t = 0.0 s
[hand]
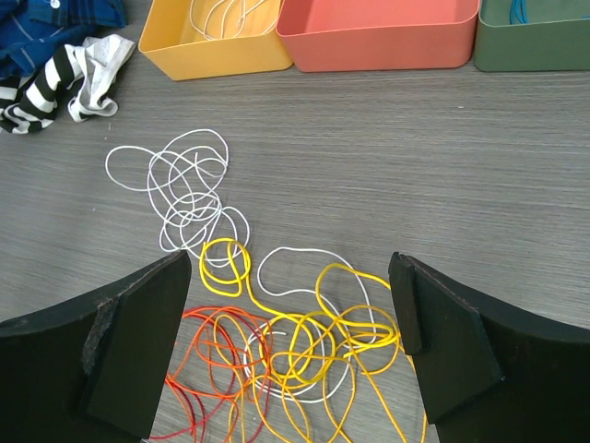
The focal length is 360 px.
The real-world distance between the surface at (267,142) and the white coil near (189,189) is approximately 10.6 cm.
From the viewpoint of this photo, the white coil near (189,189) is 41.3 cm away.
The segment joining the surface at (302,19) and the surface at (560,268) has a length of 35.0 cm.
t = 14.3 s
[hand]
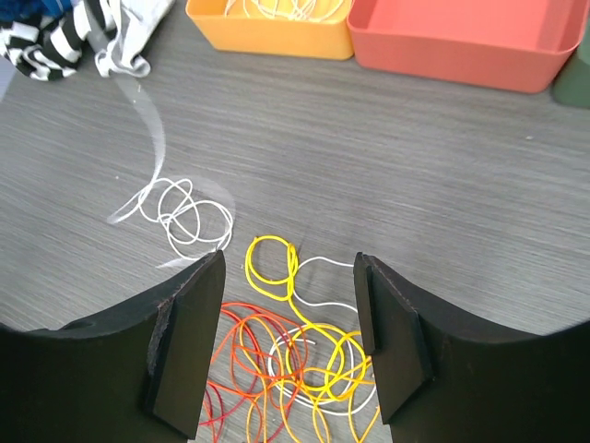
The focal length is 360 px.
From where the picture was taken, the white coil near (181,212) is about 39.7 cm away.
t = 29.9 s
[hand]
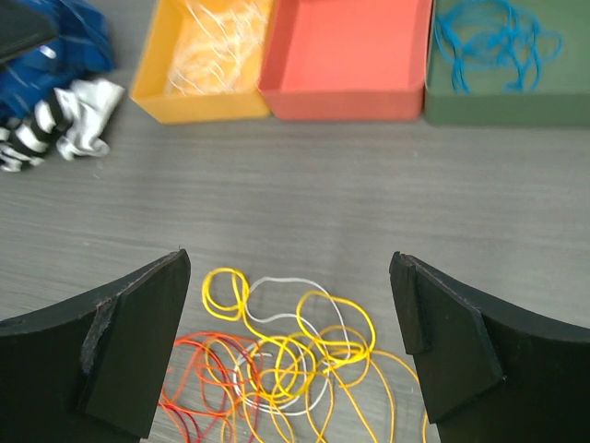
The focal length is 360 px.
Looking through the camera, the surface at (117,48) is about 59.9 cm away.
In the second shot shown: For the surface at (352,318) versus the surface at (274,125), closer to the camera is the surface at (352,318).
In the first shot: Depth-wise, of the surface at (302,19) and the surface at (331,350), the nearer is the surface at (331,350).
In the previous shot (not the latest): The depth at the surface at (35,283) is 43.5 cm.
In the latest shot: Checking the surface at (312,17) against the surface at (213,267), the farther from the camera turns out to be the surface at (312,17).
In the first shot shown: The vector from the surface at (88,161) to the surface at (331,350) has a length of 40.7 cm.
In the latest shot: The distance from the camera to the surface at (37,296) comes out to 48.3 cm.
